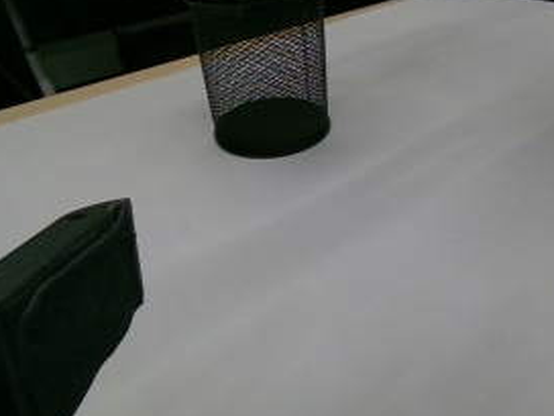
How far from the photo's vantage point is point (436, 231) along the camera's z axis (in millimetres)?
221

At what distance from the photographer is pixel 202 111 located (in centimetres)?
36.8

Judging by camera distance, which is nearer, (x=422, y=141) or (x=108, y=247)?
(x=108, y=247)

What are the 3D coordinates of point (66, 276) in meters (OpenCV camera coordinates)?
(-0.031, 0.010, 0.069)

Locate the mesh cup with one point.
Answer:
[261, 62]

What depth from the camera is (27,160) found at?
327 mm

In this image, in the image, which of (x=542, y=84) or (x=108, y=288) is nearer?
(x=108, y=288)

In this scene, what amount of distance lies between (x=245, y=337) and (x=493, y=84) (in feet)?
1.024

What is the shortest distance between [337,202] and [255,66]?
9.4 centimetres

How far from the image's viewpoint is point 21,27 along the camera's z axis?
4.675 ft

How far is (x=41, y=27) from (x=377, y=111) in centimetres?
147.7

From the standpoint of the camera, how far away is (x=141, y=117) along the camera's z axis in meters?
0.368

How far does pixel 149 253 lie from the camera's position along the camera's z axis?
23.1cm

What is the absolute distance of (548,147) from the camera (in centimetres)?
27.5

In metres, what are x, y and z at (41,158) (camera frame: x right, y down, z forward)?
(-0.163, -0.035, 0.327)

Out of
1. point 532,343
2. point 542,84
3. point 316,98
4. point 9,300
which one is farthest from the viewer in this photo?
point 542,84

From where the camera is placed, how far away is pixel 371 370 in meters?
0.163

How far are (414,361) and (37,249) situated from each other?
0.138m
